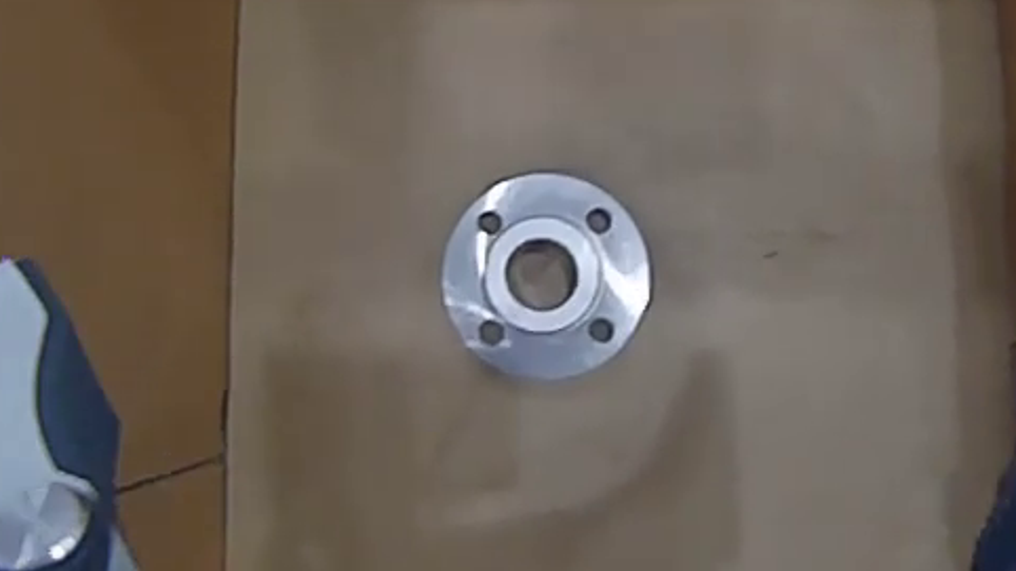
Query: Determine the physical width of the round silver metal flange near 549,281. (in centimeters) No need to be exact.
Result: 6
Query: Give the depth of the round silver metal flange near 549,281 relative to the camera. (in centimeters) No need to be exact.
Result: 28
